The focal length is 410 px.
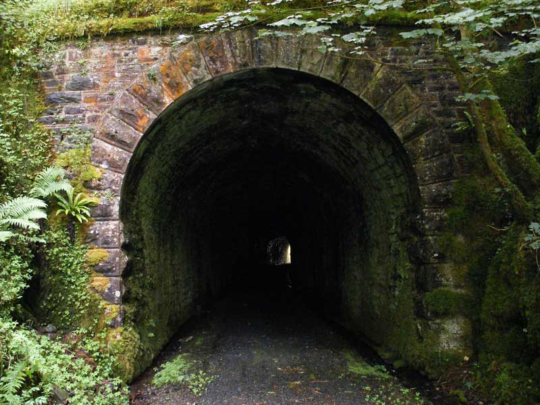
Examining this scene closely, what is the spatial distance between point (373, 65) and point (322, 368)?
14.2ft

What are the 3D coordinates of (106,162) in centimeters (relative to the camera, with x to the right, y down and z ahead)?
(-215, -53, 543)

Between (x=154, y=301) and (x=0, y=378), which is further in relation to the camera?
(x=154, y=301)

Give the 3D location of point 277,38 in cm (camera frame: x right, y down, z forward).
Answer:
(10, -225, 563)

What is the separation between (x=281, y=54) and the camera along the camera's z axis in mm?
5621

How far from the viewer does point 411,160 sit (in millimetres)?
5586

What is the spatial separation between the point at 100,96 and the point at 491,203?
546cm

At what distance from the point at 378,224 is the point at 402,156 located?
165 cm

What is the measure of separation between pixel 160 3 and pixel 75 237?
11.5 ft

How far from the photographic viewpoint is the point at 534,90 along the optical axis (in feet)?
18.9

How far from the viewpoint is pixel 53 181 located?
5.19 meters

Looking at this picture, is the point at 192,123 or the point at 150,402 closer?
the point at 150,402

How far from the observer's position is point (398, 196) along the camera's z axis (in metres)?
6.27

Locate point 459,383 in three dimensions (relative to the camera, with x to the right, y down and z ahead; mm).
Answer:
(2312, 2205, 5031)

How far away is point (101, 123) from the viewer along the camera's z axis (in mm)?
5594

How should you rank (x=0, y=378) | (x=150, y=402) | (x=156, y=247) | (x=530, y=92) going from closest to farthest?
(x=0, y=378), (x=150, y=402), (x=530, y=92), (x=156, y=247)

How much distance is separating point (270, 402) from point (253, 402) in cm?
20

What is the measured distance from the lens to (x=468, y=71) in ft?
19.0

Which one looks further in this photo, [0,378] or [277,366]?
[277,366]

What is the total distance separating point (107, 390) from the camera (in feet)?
14.9

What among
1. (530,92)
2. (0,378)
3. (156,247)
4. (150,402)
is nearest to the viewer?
(0,378)

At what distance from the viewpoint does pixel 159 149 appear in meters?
6.29

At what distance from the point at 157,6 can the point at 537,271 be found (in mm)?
5921
